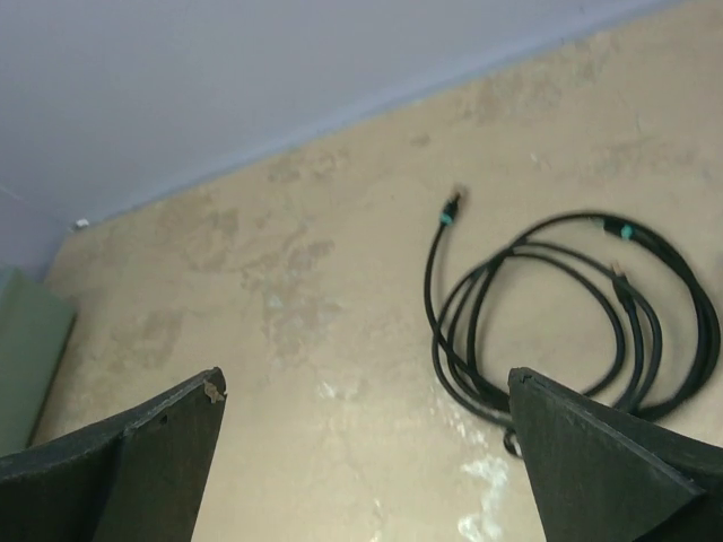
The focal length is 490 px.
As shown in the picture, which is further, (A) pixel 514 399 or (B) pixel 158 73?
(B) pixel 158 73

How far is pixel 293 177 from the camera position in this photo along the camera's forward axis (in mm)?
629

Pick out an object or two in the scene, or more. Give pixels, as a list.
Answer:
- black coiled cable (574,304)

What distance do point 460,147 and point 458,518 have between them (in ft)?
1.145

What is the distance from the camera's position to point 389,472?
0.369 metres

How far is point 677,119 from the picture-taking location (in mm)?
398

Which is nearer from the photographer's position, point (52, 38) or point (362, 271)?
point (362, 271)

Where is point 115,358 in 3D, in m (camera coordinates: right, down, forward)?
(-0.309, 0.110, 0.620)

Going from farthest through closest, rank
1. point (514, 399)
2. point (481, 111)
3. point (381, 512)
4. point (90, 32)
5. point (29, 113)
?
point (29, 113), point (90, 32), point (481, 111), point (381, 512), point (514, 399)

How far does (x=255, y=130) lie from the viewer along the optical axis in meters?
0.691

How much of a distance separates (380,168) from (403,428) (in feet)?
0.961

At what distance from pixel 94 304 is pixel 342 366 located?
1.523 feet

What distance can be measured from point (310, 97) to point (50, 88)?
349mm

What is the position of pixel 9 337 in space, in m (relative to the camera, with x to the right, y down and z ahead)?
(-0.442, 0.083, 0.619)

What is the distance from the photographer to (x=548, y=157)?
1.459ft

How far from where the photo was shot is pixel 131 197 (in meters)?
0.825

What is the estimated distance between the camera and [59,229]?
0.927 metres

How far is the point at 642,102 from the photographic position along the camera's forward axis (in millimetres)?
424
